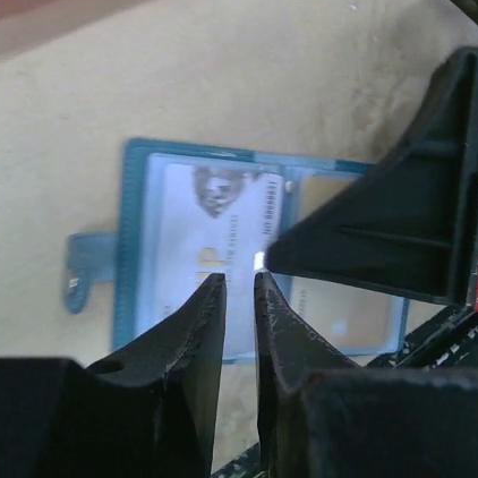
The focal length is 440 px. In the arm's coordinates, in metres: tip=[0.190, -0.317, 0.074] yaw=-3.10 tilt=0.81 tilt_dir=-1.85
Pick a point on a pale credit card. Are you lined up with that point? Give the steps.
Pale credit card: at (219, 212)
Spot straight below the gripper: (206, 256)
Offset right in the picture ≈ 0.006 m
Offset up in the picture ≈ 0.020 m
Picture right, in the arm's axes = (cos(yaw), sin(yaw)) = (cos(-3.10), sin(-3.10)) = (-0.999, -0.042)
Picture up, in the arm's axes = (-sin(yaw), cos(yaw)) = (0.042, -0.999)
Move = offset right × picture right + offset up × picture up = 0.006 × (-0.999, -0.042) + 0.020 × (0.042, -0.999) = (-0.005, -0.020) m
New position = tip + move = (0.190, -0.317) + (-0.005, -0.020) = (0.185, -0.337) m
Distance to move = √((-0.005)² + (-0.020)²) = 0.021 m
Lined up (within 0.02 m)? 0.021 ≥ 0.02, so no
